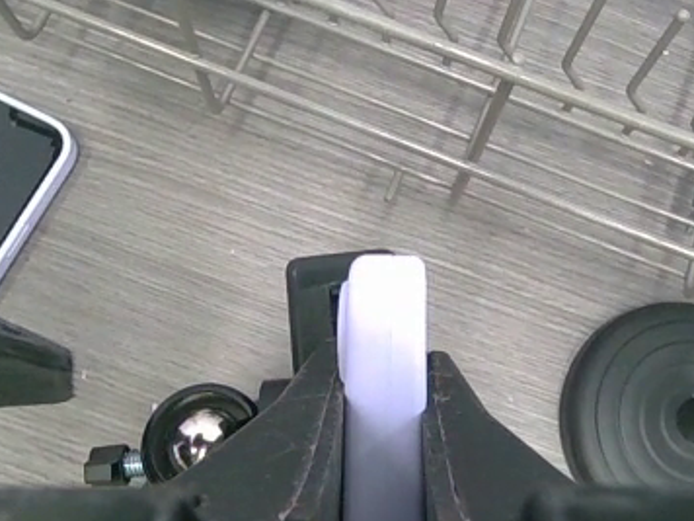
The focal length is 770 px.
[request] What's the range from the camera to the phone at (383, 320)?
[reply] Estimated at 11.2 cm.
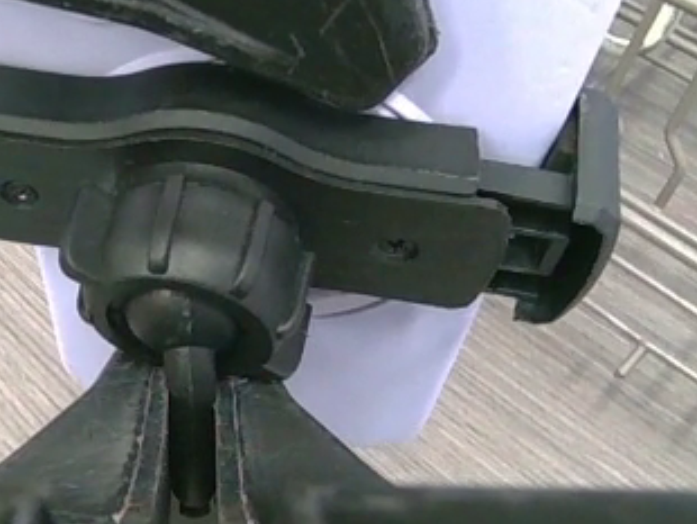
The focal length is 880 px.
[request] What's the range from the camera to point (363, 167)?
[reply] Estimated at 11.1 cm.
